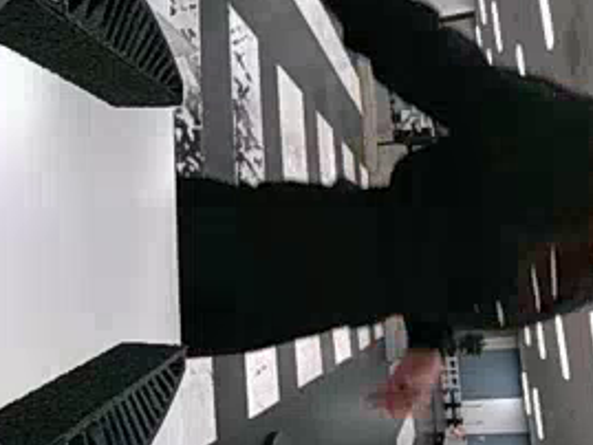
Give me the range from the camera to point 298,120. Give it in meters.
3.831 m.
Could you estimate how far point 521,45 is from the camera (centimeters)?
792.1 cm.
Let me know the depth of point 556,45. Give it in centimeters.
586.6 cm.
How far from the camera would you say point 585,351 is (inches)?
243.3 in.
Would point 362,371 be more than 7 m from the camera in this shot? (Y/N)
N.
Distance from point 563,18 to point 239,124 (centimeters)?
490.0 cm.
